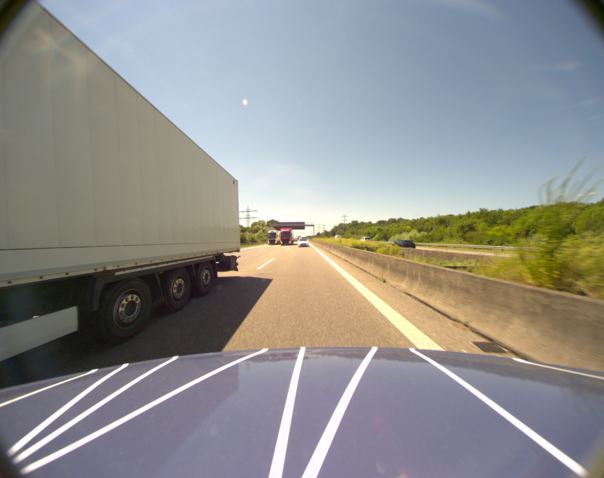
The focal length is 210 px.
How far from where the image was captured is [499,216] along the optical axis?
66.1 m

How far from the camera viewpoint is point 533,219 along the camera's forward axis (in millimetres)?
45936

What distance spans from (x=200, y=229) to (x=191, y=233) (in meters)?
0.46

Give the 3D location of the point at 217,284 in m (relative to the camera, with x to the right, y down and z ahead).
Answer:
(-3.19, 1.62, 7.90)

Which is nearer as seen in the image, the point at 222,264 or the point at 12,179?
the point at 12,179

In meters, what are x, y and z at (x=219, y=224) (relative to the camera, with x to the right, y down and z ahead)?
(-2.70, -0.55, 6.82)

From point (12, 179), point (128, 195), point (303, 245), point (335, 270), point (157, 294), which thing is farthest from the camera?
point (303, 245)

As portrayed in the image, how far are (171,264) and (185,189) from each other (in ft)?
5.79

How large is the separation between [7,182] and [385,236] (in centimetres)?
7527

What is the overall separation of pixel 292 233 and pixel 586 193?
47259mm

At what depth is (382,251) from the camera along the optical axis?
13962mm

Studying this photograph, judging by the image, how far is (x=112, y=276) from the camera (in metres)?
2.98

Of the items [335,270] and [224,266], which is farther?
[335,270]

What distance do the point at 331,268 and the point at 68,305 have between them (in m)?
9.66

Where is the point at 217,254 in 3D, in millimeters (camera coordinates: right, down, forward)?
(-2671, 421, 6638)

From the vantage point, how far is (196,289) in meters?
5.36

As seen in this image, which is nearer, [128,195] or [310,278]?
[128,195]

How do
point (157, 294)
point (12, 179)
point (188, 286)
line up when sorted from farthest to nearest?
point (188, 286)
point (157, 294)
point (12, 179)

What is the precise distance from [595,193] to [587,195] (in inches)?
9.5

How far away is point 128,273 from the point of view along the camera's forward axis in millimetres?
3261

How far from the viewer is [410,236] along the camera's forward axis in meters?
53.5

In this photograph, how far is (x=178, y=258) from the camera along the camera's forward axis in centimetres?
457

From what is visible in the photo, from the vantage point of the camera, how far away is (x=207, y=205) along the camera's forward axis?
605cm
